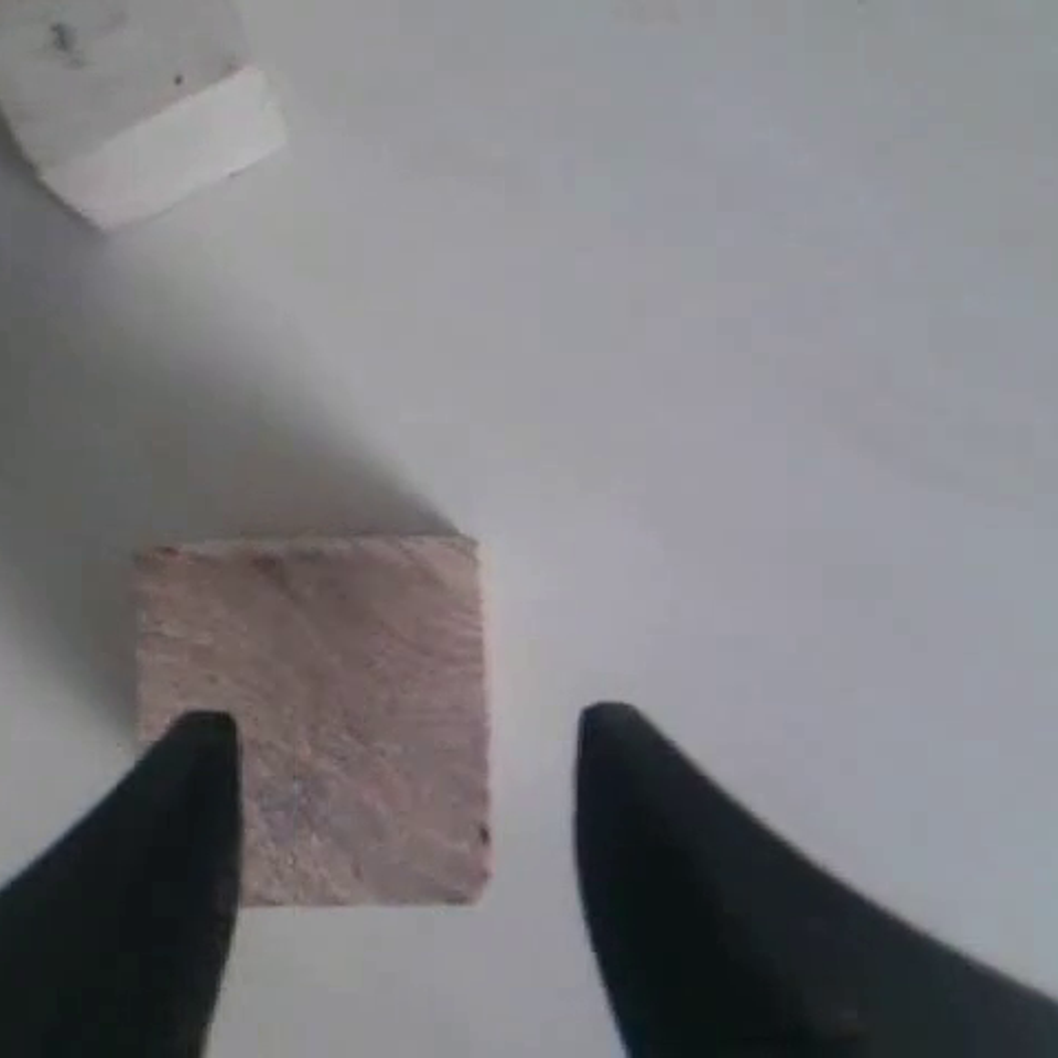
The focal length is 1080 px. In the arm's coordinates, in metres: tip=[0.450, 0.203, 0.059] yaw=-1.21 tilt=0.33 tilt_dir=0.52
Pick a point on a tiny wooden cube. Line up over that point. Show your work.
Tiny wooden cube: at (338, 649)
Going straight down, the gripper lands at: (413, 727)
Gap right in the picture: about -0.010 m
Gap up in the picture: about 0.010 m
Picture right, in the arm's axes = (cos(yaw), sin(yaw)) = (cos(-1.21), sin(-1.21)) = (0.353, -0.936)
Picture up, in the arm's axes = (-sin(yaw), cos(yaw)) = (0.936, 0.353)
Move = gap right * picture right + gap up * picture up = -0.010 * (0.353, -0.936) + 0.010 * (0.936, 0.353) = (0.006, 0.013) m
New position = tip + move = (0.450, 0.203) + (0.006, 0.013) = (0.456, 0.216) m
Distance to move = sqrt(0.006^2 + 0.013^2) = 0.014 m
Lined up before moving (within 0.02 m)? 0.014 < 0.02, so yes
